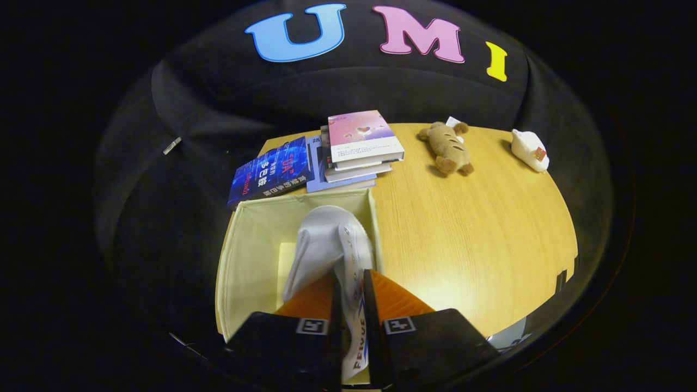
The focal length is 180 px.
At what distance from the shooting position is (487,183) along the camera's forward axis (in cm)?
40.2

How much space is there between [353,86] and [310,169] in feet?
1.262

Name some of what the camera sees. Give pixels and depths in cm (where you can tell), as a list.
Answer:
- wooden table (474, 228): 34.0 cm
- white shoe (326, 245)
- open cream fabric storage box (245, 256): 22.5 cm
- plush toy (446, 147): 42.0 cm

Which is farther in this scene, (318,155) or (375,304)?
(318,155)

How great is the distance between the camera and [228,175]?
2.294 feet

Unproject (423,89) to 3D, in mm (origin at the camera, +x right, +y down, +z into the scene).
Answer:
(260, -487, 498)

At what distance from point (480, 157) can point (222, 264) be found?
705mm

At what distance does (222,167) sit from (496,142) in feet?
3.930

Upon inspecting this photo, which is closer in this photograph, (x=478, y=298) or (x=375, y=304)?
(x=375, y=304)

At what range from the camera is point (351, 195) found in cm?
23.7

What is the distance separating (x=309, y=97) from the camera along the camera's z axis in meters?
0.519

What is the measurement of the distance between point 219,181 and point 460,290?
0.983 meters

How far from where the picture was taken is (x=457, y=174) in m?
0.434

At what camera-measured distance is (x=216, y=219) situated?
25.07 inches

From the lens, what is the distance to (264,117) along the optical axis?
1.848ft

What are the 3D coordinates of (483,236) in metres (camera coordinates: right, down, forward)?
(0.296, 0.087, 0.325)

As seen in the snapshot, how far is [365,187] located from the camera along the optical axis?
0.440 meters

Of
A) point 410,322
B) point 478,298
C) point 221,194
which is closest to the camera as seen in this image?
point 410,322
